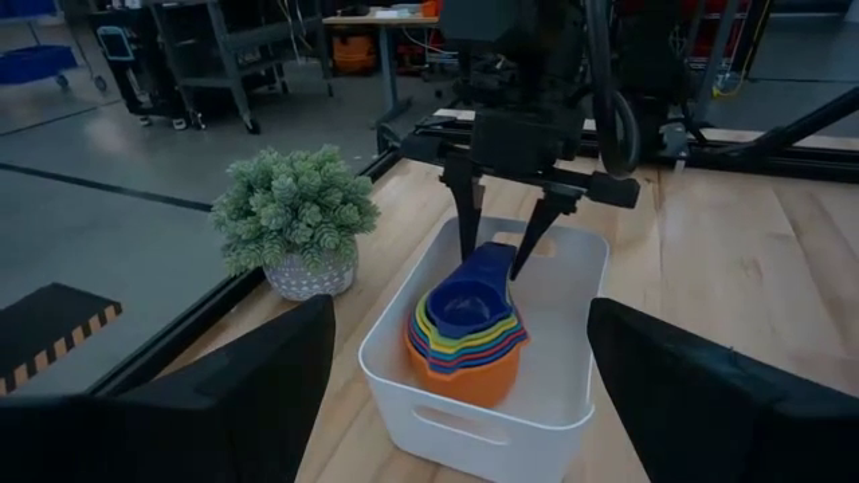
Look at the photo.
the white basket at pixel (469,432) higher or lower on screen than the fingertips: lower
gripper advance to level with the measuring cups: 6 inches
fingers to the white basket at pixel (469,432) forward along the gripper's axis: 4 inches
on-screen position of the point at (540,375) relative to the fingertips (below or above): below
